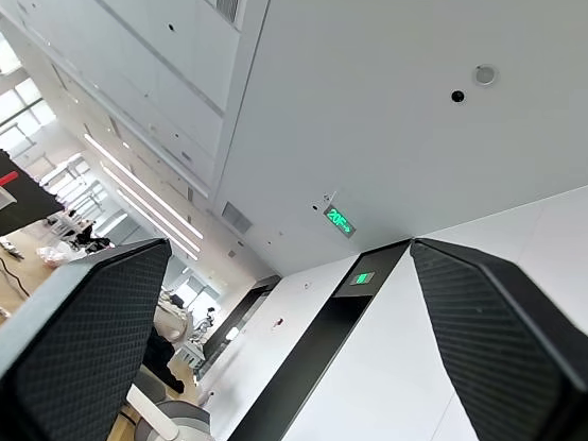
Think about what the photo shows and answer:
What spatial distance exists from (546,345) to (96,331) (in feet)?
0.273

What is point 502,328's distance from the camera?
0.201 ft

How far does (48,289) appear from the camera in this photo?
0.207 feet

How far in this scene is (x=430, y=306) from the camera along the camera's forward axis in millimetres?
92

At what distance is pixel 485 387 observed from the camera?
6.6 centimetres

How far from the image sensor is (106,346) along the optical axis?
69 millimetres

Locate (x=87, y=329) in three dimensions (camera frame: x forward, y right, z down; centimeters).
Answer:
(6.4, -4.1, 2.2)

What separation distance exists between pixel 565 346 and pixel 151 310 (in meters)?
0.092

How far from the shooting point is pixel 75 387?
60mm

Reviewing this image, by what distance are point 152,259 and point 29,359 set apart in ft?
0.136

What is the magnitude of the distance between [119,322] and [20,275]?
112.1 centimetres

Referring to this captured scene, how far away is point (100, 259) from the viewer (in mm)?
72

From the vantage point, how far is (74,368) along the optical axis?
60mm

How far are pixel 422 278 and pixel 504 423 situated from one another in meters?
0.040

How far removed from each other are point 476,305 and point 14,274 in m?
1.154

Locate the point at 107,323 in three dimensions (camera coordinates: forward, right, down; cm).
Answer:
(7.0, -4.1, 2.2)

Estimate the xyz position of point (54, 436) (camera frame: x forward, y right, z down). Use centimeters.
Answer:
(5.4, -4.1, 3.7)

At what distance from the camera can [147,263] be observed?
0.087 m
